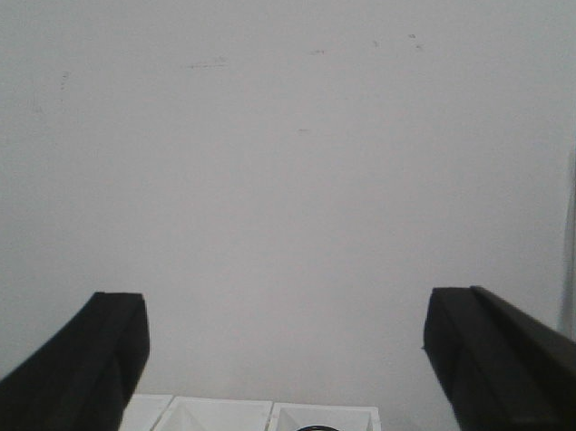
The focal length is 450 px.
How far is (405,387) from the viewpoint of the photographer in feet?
2.345

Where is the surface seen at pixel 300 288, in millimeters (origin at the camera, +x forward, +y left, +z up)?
(719, -21, -117)

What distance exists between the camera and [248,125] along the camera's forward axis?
0.699 metres

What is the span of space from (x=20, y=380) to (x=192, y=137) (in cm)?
66.1

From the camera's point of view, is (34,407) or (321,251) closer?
(34,407)

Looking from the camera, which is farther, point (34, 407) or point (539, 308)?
point (539, 308)

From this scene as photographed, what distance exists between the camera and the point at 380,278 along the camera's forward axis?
70.0 centimetres

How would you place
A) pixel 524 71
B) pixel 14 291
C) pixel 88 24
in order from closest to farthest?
pixel 524 71 → pixel 88 24 → pixel 14 291

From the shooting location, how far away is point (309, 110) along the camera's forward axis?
0.684m

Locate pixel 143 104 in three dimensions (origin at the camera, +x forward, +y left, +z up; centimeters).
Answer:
(71.8, 23.0, 17.8)

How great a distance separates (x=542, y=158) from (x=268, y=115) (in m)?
0.404

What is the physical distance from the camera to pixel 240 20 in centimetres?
68.2

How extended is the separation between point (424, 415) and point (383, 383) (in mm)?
79

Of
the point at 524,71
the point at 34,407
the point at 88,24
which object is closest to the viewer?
the point at 34,407

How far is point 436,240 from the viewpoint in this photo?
681mm

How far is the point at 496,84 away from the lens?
0.644 m

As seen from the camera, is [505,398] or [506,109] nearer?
[505,398]

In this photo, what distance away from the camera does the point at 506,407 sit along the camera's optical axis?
0.243 feet

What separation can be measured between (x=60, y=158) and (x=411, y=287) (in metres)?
0.606

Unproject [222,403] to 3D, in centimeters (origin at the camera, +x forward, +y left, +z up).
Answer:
(70.7, 10.0, -29.1)

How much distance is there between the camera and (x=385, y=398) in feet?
2.368

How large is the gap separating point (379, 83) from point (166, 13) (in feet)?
1.144

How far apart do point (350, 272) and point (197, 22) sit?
45.8cm
